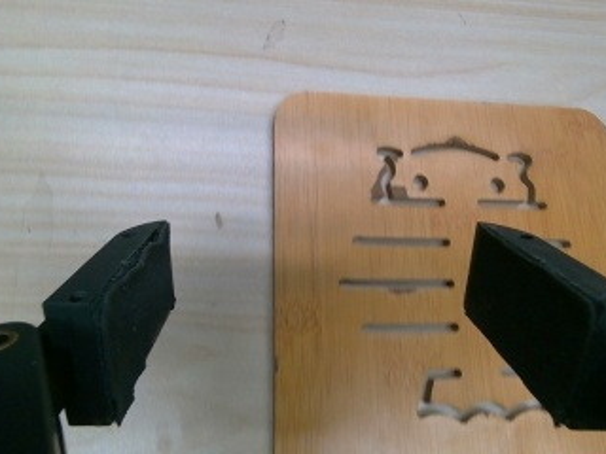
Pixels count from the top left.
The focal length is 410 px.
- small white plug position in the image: small white plug not visible
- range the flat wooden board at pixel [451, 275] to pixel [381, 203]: 4 centimetres
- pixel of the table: [101, 122]
